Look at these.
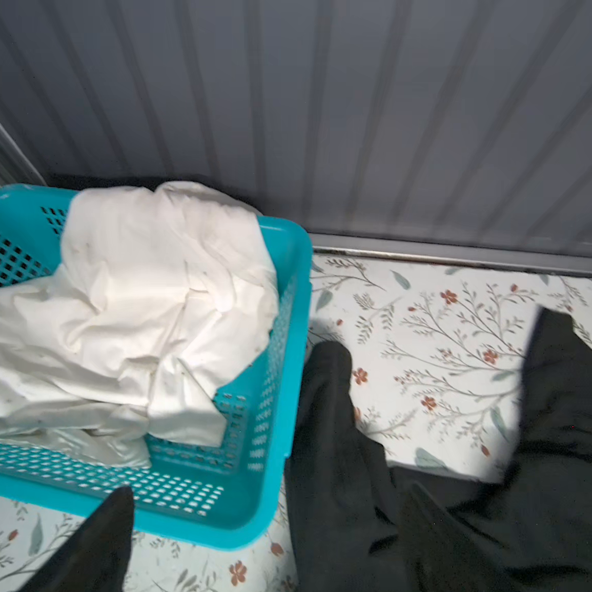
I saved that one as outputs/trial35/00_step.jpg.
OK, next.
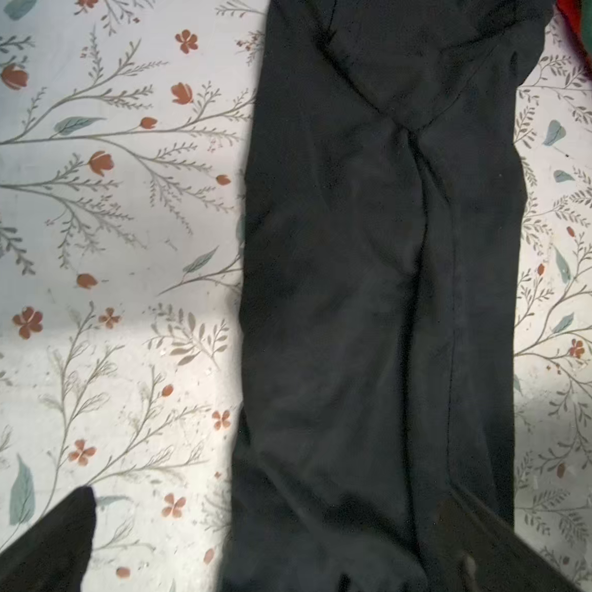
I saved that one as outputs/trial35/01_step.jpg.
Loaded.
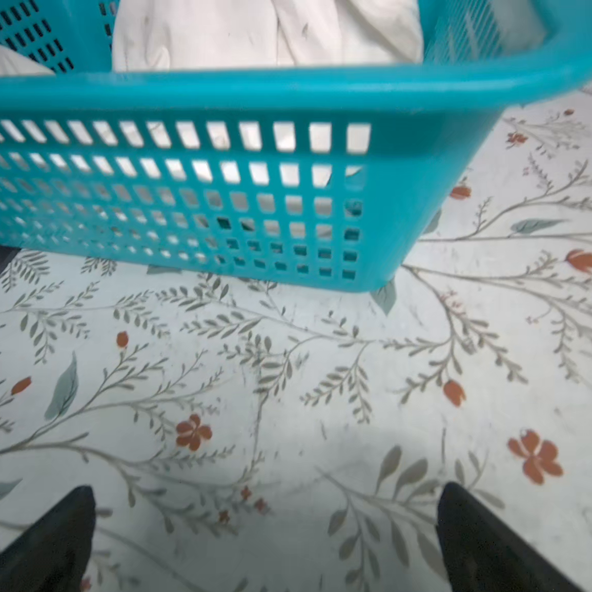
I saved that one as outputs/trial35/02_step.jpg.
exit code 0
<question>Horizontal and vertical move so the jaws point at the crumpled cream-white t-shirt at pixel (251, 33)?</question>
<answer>Left by 0.006 m, up by 0.145 m.</answer>
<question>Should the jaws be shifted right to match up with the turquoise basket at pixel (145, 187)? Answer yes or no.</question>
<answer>No.</answer>
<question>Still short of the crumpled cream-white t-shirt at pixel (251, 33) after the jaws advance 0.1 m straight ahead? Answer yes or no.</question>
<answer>Yes.</answer>
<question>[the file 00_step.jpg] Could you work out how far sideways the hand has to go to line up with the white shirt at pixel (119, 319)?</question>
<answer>Left by 0.167 m.</answer>
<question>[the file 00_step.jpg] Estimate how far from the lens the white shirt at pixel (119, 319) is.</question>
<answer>Approximately 0.407 m.</answer>
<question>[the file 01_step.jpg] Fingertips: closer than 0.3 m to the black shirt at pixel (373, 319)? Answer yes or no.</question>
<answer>Yes.</answer>
